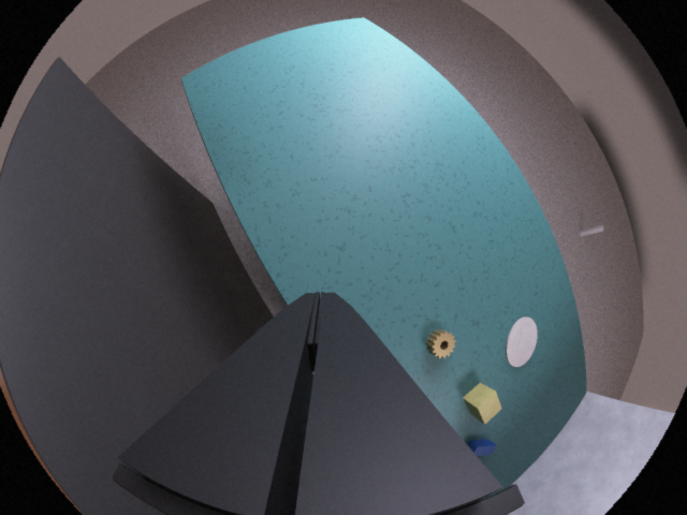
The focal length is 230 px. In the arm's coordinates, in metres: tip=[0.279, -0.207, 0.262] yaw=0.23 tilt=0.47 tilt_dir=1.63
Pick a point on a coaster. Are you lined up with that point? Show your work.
Coaster: pixel (521, 341)
Where the gripper would land: (320, 292)
Gap right in the picture ≈ 0.377 m
Gap up in the picture ≈ -0.126 m
Picture right, in the arm's axes = (cos(yaw), sin(yaw)) = (cos(0.23), sin(0.23)) = (0.974, 0.228)
Picture up, in the arm's axes = (-sin(yaw), cos(yaw)) = (-0.228, 0.974)
Move = gap right × picture right + gap up × picture up = 0.377 × (0.974, 0.228) + (-0.126) × (-0.228, 0.974) = (0.396, -0.037) m
New position = tip + move = (0.279, -0.207) + (0.396, -0.037) = (0.675, -0.244) m
Distance to move = √(0.396² + (-0.037)²) = 0.398 m
Lined up (within 0.02 m)? 0.398 ≥ 0.02, so no
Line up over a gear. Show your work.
Gear: pixel (436, 341)
Where the gripper would land: (320, 292)
Gap right in the picture ≈ 0.161 m
Gap up in the picture ≈ -0.080 m
Picture right, in the arm's axes = (cos(yaw), sin(yaw)) = (cos(0.23), sin(0.23)) = (0.974, 0.228)
Picture up, in the arm's axes = (-sin(yaw), cos(yaw)) = (-0.228, 0.974)
Move = gap right × picture right + gap up × picture up = 0.161 × (0.974, 0.228) + (-0.080) × (-0.228, 0.974) = (0.175, -0.041) m
New position = tip + move = (0.279, -0.207) + (0.175, -0.041) = (0.454, -0.248) m
Distance to move = √(0.175² + (-0.041)²) = 0.180 m
Lined up to begin with (within 0.02 m)? 0.180 ≥ 0.02, so no
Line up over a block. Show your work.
Block: pixel (482, 402)
Where the gripper would land: (320, 292)
Gap right in the picture ≈ 0.245 m
Gap up in the picture ≈ -0.199 m
Picture right, in the arm's axes = (cos(yaw), sin(yaw)) = (cos(0.23), sin(0.23)) = (0.974, 0.228)
Picture up, in the arm's axes = (-sin(yaw), cos(yaw)) = (-0.228, 0.974)
Move = gap right × picture right + gap up × picture up = 0.245 × (0.974, 0.228) + (-0.199) × (-0.228, 0.974) = (0.284, -0.138) m
New position = tip + move = (0.279, -0.207) + (0.284, -0.138) = (0.563, -0.345) m
Distance to move = √(0.284² + (-0.138)²) = 0.316 m
Lined up to begin with (within 0.02 m)? 0.316 ≥ 0.02, so no
